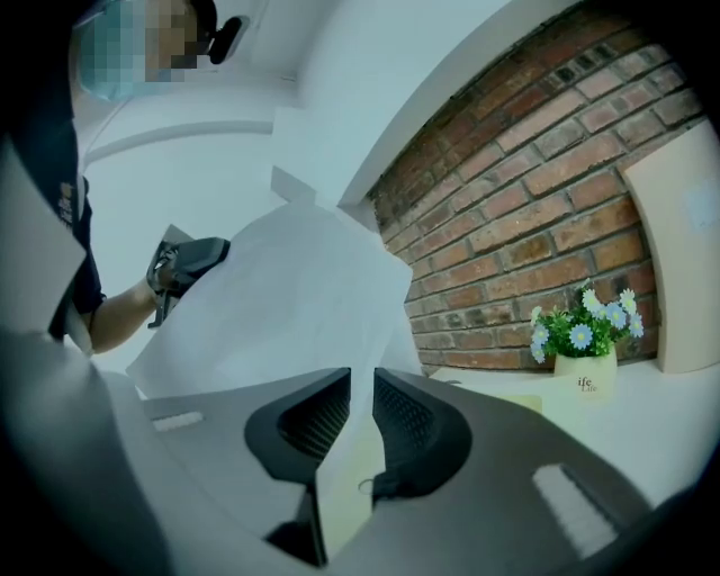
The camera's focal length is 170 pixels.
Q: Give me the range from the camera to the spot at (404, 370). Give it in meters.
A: It's 0.545 meters away.
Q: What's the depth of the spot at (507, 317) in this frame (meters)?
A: 0.313 meters.
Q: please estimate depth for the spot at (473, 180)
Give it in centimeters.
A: Looks like 32.4 centimeters.
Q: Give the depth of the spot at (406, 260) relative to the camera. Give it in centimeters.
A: Its depth is about 55.9 centimeters.
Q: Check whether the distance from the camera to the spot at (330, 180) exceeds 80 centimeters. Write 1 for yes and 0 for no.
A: 0
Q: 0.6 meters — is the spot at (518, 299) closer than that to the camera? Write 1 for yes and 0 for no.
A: 1
